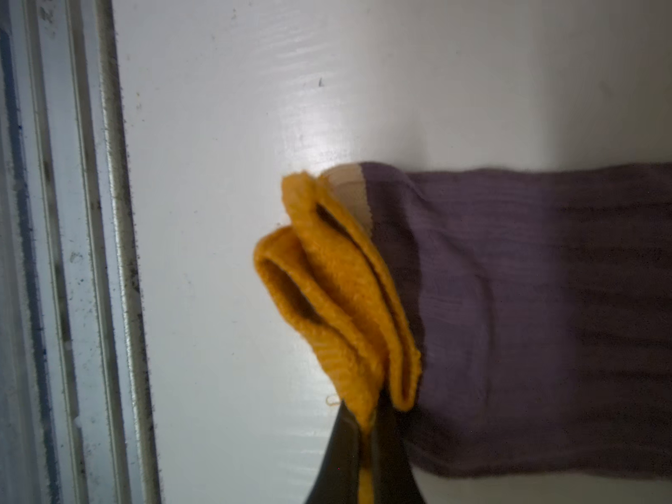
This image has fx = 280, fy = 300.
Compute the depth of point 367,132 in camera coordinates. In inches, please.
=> 4.0 inches.
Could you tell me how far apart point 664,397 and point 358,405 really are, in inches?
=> 3.4 inches.
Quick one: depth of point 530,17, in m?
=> 0.082 metres.
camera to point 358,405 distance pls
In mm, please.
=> 77 millimetres.
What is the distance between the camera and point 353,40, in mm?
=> 101 millimetres.
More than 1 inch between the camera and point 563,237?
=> Yes.
